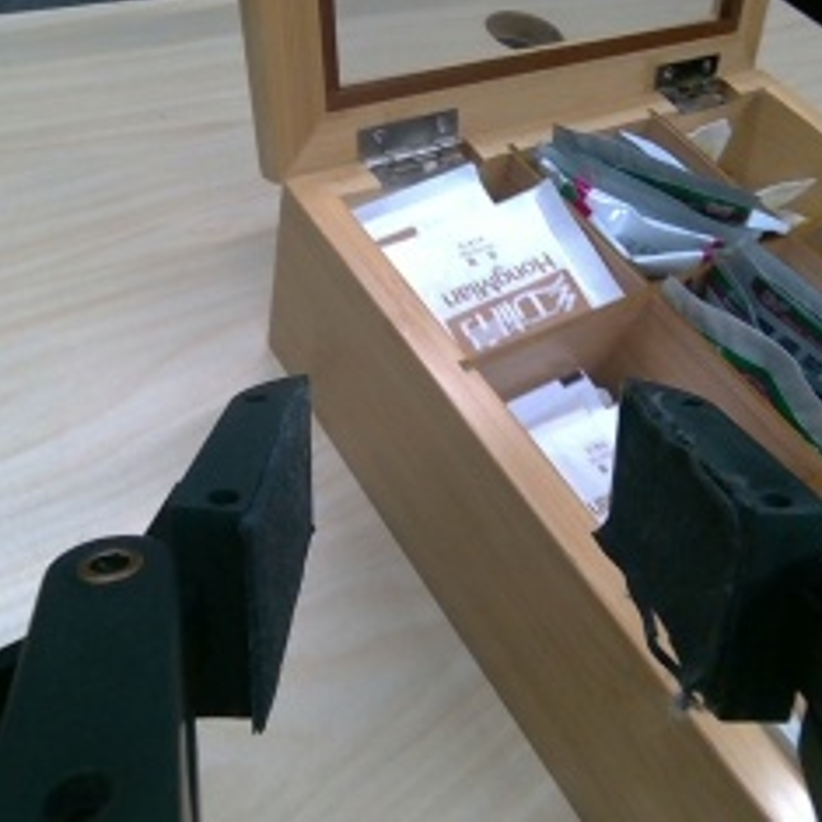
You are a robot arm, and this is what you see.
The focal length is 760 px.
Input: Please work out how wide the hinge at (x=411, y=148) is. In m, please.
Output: About 0.019 m.
